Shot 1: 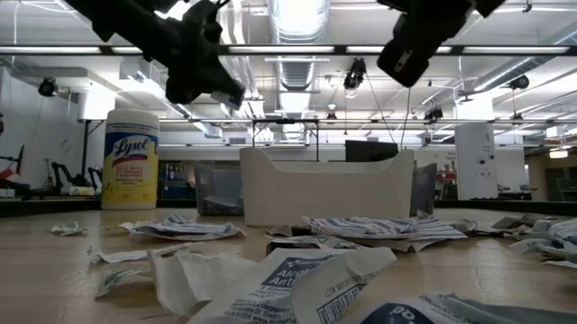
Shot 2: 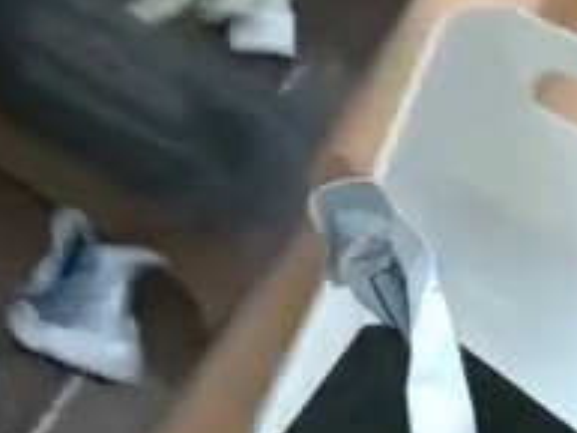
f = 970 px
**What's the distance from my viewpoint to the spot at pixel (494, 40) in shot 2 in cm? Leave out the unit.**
31.7

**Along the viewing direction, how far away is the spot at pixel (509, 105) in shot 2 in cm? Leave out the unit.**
33.4

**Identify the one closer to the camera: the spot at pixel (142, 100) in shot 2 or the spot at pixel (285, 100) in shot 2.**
spot at pixel (142, 100) in shot 2

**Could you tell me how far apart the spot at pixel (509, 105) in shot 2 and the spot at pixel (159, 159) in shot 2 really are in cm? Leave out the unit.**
12.4

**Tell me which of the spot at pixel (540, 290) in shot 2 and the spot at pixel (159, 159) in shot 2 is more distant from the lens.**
spot at pixel (540, 290) in shot 2

